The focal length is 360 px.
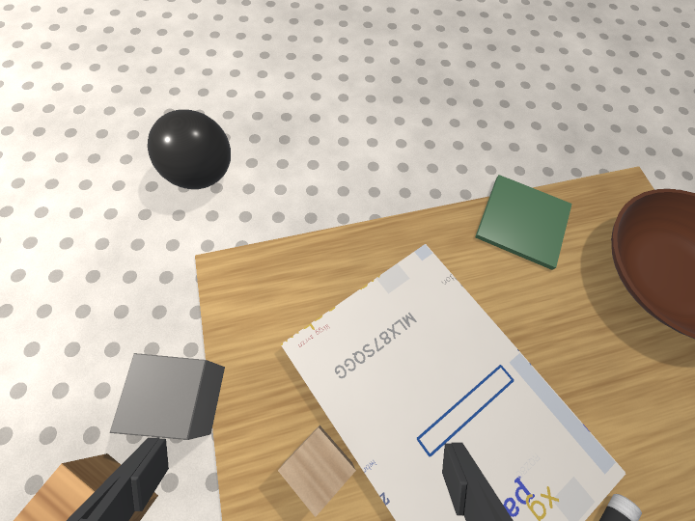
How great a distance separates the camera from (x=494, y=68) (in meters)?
0.36

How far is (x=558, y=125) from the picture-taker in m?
0.33

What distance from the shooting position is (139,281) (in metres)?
0.26

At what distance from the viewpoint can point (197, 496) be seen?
0.682 feet

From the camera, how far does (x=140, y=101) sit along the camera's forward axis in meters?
0.32

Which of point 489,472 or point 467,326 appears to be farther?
point 467,326

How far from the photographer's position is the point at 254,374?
0.762 ft

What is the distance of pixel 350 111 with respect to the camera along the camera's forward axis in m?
0.33

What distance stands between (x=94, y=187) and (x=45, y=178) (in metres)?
0.04

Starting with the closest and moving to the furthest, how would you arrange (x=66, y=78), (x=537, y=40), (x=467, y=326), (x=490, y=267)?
1. (x=467, y=326)
2. (x=490, y=267)
3. (x=66, y=78)
4. (x=537, y=40)

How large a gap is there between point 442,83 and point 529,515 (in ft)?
1.14

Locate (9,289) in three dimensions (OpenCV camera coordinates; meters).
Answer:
(-0.235, 0.020, 0.248)

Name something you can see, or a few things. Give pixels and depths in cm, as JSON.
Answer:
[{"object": "tile", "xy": [524, 222], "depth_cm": 28.1}, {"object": "book", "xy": [440, 388], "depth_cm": 22.5}, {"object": "ball", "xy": [188, 149], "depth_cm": 24.0}, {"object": "block", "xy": [317, 470], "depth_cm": 18.8}, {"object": "bowl", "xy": [658, 255], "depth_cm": 27.7}, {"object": "cube", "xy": [168, 397], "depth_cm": 18.8}]

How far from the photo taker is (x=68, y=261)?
0.844 feet

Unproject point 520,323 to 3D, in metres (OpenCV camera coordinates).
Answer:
(0.124, 0.045, 0.255)

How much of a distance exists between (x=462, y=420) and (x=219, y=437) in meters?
0.15

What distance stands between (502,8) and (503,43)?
0.191 feet
